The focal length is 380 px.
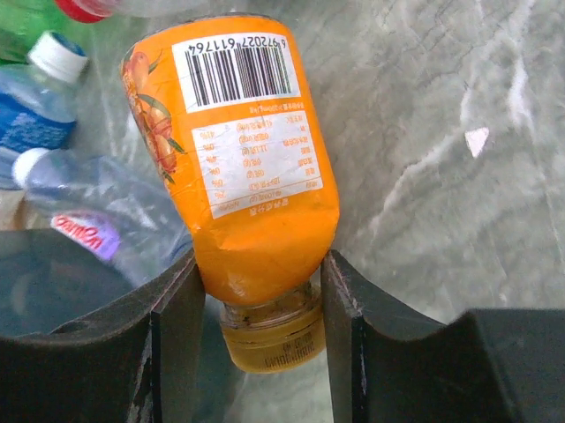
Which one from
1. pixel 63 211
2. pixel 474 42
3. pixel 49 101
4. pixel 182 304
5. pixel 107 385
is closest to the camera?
pixel 107 385

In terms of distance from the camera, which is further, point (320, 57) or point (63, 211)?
point (63, 211)

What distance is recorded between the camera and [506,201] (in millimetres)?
127

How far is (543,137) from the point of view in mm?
119

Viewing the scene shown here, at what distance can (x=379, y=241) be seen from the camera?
0.154 meters

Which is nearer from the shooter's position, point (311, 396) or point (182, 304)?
point (182, 304)

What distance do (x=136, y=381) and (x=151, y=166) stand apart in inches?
7.29

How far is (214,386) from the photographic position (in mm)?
195

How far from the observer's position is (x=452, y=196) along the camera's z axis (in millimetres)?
137

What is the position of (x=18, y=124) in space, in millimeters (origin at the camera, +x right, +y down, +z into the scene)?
(-179, -59, 258)

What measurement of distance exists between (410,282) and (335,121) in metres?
0.073

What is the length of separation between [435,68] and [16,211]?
32.9cm

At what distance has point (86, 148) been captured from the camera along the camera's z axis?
0.938ft

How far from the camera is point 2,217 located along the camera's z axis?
0.304 m

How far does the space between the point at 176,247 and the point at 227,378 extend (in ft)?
0.250

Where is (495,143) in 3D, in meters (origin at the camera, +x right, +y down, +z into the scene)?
(0.071, -0.023, 0.127)

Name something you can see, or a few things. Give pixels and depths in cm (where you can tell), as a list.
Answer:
- orange label [242, 150]: 11.2 cm
- grey-green marbled table [520, 132]: 12.3 cm
- white cap [58, 58]: 25.6 cm
- pink label [92, 229]

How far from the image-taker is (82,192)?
0.216m
